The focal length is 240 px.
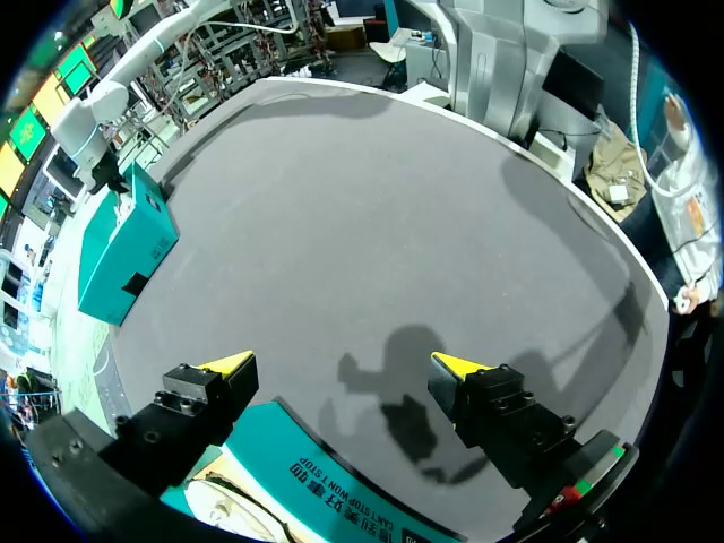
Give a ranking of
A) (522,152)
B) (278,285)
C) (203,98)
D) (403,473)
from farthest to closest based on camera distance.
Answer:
(203,98) > (522,152) > (278,285) > (403,473)

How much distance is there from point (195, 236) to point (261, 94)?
0.635 m

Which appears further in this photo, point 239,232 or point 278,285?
point 239,232

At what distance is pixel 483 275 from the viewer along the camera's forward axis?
0.957 ft

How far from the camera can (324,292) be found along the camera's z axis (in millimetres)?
320

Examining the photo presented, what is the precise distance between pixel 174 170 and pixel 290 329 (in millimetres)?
688

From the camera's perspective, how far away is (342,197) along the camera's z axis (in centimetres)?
37.9

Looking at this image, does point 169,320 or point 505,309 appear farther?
point 169,320

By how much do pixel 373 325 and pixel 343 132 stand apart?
40.0cm

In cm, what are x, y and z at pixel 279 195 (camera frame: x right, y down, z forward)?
(-13.5, -13.8, 40.6)

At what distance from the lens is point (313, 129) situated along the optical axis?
0.478 meters

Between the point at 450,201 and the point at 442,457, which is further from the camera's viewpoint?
the point at 450,201

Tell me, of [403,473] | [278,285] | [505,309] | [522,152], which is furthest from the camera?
[522,152]

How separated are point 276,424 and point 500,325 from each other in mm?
299

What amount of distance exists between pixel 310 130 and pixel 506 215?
444 millimetres

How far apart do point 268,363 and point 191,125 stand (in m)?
2.719

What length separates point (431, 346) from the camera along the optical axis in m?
0.270

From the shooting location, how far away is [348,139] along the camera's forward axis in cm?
43.9

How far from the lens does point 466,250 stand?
1.013 ft

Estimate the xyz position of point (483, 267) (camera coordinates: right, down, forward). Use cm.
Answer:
(17.7, -0.5, 29.5)

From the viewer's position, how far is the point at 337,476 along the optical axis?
195 millimetres

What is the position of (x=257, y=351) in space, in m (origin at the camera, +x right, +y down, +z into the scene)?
(-0.135, 0.112, 0.301)

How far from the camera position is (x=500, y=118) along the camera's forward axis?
0.559 m
